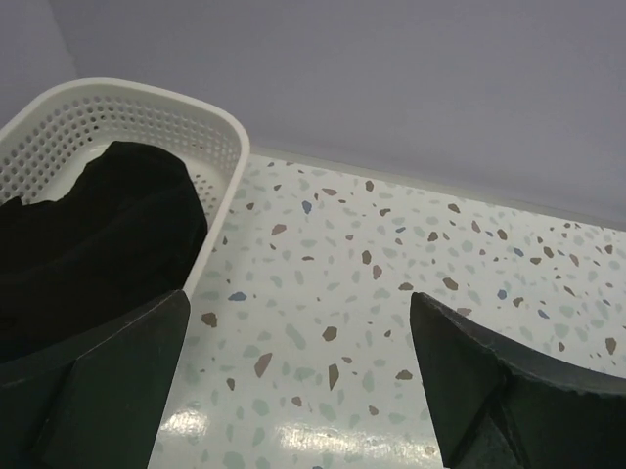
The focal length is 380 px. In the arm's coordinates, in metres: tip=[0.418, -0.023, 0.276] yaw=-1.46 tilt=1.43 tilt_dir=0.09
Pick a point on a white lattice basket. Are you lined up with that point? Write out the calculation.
White lattice basket: pixel (210, 112)
Spot straight below the gripper: (263, 414)
Offset right in the image ≈ -0.091 m
Offset up in the image ≈ 0.312 m
Image right, in the arm's axes = (cos(yaw), sin(yaw)) = (cos(-1.46), sin(-1.46)) = (0.111, -0.994)
Image up, in the arm's axes = (-sin(yaw), cos(yaw)) = (0.994, 0.111)
Move = offset right * image right + offset up * image up = -0.091 * (0.111, -0.994) + 0.312 * (0.994, 0.111) = (0.300, 0.125) m
New position = tip + move = (0.418, -0.023) + (0.300, 0.125) = (0.718, 0.102) m
Distance to move = sqrt(0.300^2 + 0.125^2) = 0.325 m
Lined up (within 0.02 m)? 0.325 >= 0.02, so no
